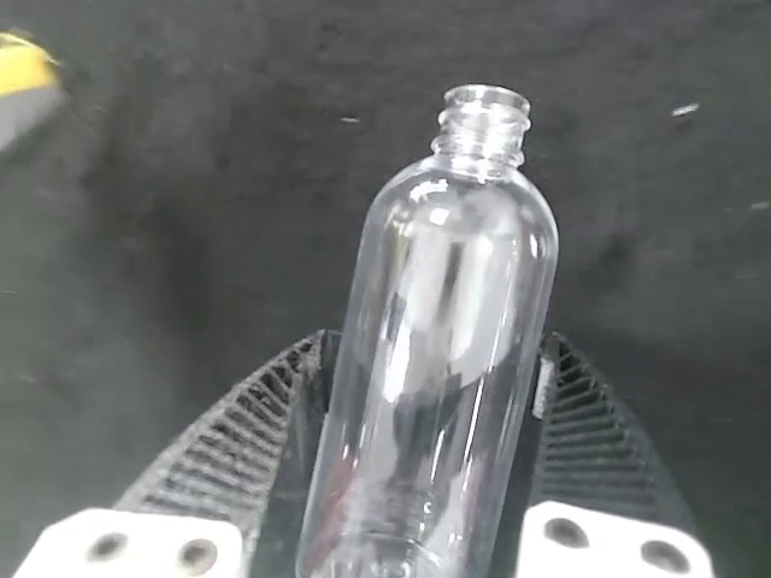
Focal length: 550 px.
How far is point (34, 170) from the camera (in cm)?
16.9
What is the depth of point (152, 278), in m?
0.16
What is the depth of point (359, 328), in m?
0.11
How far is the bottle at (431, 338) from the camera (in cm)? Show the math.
Physical size: about 4.0 cm
Endpoints: (345, 321), (534, 360)
Size in pixels = sqrt((534 - 345)^2 + (360 - 321)^2) = 193 px
Distance from the camera = focal length * physical size / size in pixels = 550 * 4.0 / 193 = 11.4 cm
